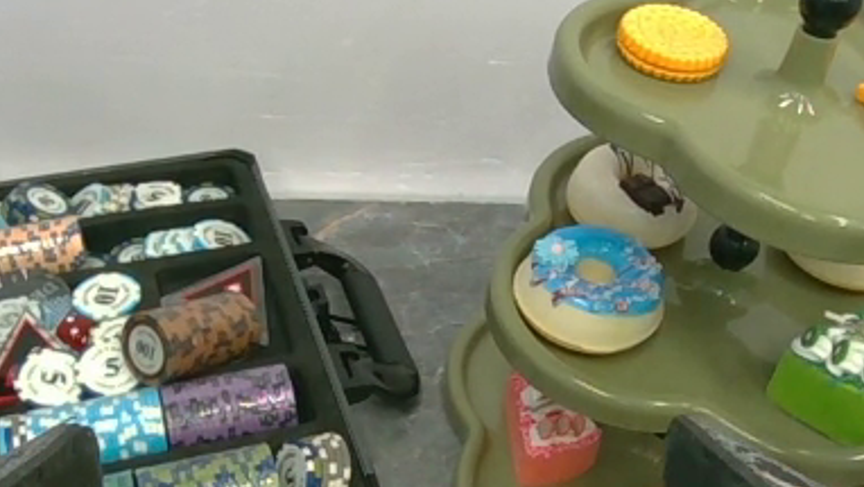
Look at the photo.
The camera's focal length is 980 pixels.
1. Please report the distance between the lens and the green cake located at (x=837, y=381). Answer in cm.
Roughly 41 cm from the viewpoint.
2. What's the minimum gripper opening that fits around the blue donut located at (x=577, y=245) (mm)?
Close to 61 mm.
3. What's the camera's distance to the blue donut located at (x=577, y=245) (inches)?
That's 18 in.
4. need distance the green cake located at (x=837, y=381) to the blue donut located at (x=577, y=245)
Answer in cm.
They're about 13 cm apart.
